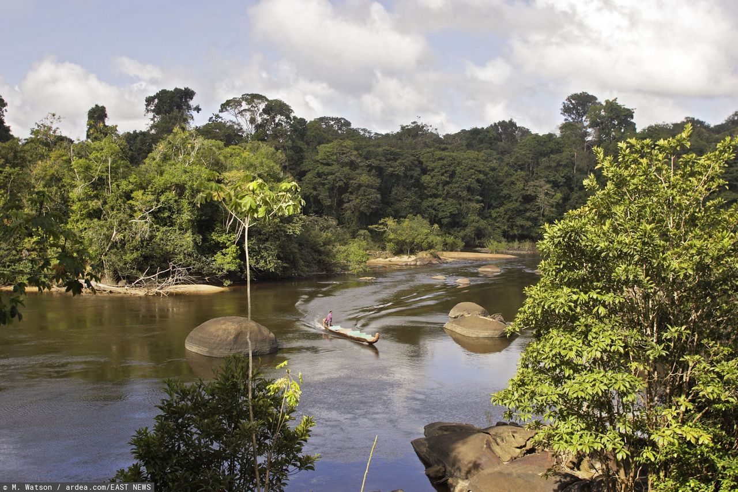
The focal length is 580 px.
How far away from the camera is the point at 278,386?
783 centimetres

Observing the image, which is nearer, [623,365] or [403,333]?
[623,365]

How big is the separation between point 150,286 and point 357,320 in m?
13.7

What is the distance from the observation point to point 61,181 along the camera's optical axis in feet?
120

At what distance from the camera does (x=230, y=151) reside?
44438 millimetres

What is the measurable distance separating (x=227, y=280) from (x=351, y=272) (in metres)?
12.4

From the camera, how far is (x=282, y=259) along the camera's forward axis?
4216 centimetres

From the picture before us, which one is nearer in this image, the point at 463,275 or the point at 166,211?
the point at 166,211

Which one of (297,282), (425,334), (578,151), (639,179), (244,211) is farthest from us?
(578,151)

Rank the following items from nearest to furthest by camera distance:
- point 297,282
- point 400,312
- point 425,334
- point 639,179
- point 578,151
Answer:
point 639,179 < point 425,334 < point 400,312 < point 297,282 < point 578,151

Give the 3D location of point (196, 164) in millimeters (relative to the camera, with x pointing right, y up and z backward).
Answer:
(-11451, 5409, -38312)

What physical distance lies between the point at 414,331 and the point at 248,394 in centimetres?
1876

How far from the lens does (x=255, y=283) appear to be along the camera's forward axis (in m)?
40.1

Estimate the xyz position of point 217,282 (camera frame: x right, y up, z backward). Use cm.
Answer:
(-1008, -246, -3834)

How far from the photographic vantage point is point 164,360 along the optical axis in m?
19.9

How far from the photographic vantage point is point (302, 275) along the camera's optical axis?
43781mm

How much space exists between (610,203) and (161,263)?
31.0 metres

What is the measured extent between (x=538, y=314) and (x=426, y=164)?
64956 millimetres

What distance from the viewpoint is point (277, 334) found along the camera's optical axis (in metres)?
24.5

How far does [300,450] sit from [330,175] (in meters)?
55.2

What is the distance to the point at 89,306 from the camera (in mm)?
29406

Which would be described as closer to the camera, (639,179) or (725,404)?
(725,404)

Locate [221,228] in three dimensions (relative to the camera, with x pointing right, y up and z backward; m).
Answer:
(-9.77, 1.18, -38.03)
